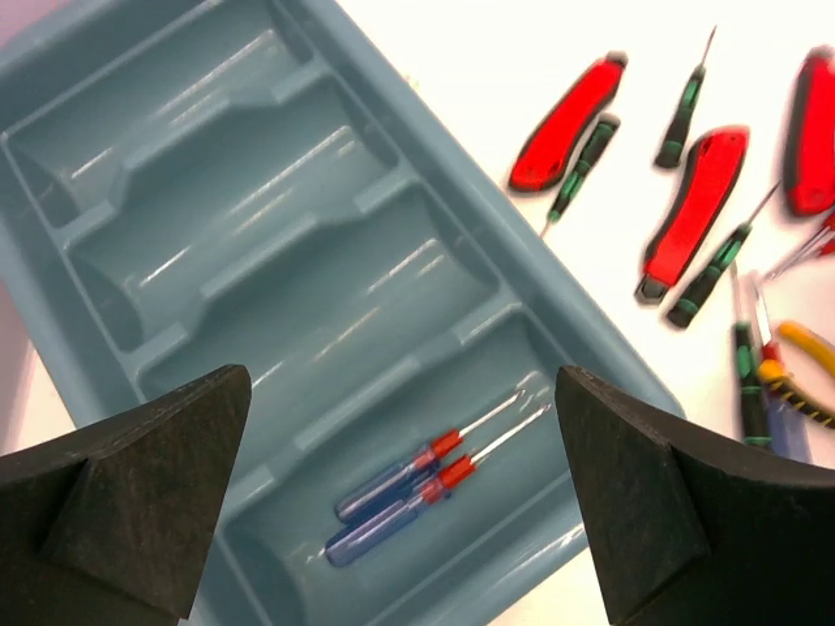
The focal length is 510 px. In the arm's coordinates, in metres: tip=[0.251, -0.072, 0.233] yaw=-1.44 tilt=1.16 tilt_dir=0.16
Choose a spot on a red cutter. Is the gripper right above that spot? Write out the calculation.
Red cutter: at (812, 131)
Going straight down, the gripper lands at: (435, 427)
Error right in the image ≈ 0.294 m
Error up in the image ≈ 0.218 m
Image right, in the arm's axes = (cos(yaw), sin(yaw)) = (cos(-1.44), sin(-1.44)) = (0.130, -0.991)
Image up, in the arm's axes = (-sin(yaw), cos(yaw)) = (0.991, 0.130)
Move = error right × image right + error up × image up = 0.294 × (0.130, -0.991) + 0.218 × (0.991, 0.130) = (0.254, -0.263) m
New position = tip + move = (0.251, -0.072) + (0.254, -0.263) = (0.505, -0.335) m
Distance to move = √(0.254² + (-0.263)²) = 0.366 m
Lined up (within 0.02 m)? 0.366 ≥ 0.02, so no
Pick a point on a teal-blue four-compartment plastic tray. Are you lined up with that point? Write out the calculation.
Teal-blue four-compartment plastic tray: at (197, 171)
Going straight down, the gripper lands at: (435, 427)
Error right in the image ≈ -0.179 m
Error up in the image ≈ 0.192 m
Image right, in the arm's axes = (cos(yaw), sin(yaw)) = (cos(-1.44), sin(-1.44)) = (0.130, -0.991)
Image up, in the arm's axes = (-sin(yaw), cos(yaw)) = (0.991, 0.130)
Move = error right × image right + error up × image up = -0.179 × (0.130, -0.991) + 0.192 × (0.991, 0.130) = (0.167, 0.202) m
New position = tip + move = (0.251, -0.072) + (0.167, 0.202) = (0.418, 0.130) m
Distance to move = √(0.167² + 0.202²) = 0.262 m
Lined up (within 0.02 m)? 0.262 ≥ 0.02, so no
